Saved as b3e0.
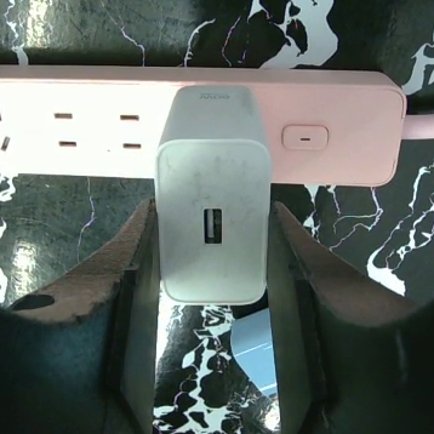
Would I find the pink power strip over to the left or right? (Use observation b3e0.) left
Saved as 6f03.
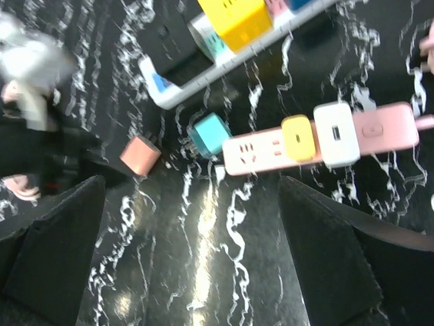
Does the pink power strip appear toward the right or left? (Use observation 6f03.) right
